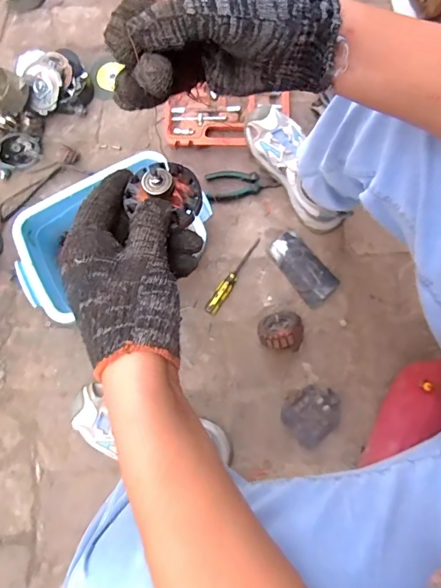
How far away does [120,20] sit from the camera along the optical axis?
232 millimetres

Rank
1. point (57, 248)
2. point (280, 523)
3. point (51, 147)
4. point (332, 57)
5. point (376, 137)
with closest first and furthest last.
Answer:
1. point (332, 57)
2. point (280, 523)
3. point (376, 137)
4. point (57, 248)
5. point (51, 147)

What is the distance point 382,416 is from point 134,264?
559 millimetres

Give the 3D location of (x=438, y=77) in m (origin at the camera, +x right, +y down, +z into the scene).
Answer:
(0.145, -0.144, 0.265)

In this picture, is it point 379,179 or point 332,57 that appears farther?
point 379,179

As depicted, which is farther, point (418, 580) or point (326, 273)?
point (326, 273)

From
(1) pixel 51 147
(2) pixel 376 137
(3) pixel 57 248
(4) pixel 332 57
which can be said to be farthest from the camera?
(1) pixel 51 147

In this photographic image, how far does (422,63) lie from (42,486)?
83.7 cm

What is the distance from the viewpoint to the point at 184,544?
9.86 inches

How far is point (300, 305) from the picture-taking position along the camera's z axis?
0.822 metres

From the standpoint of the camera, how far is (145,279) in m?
0.262

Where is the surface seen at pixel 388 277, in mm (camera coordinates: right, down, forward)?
(318, -36, 812)

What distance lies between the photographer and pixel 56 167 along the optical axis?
2.814 feet

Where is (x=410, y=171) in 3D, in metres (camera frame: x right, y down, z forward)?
(0.175, -0.114, 0.379)

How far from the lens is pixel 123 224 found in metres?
0.319

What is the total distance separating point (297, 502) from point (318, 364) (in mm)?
436

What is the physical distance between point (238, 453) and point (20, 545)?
0.373m

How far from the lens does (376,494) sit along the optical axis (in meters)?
0.411

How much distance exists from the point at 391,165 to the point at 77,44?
816 millimetres

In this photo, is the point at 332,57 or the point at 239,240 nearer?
the point at 332,57

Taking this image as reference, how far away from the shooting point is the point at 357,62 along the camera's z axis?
26.5 centimetres

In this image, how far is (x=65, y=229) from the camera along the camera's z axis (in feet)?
2.584

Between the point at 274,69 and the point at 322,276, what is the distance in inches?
23.14
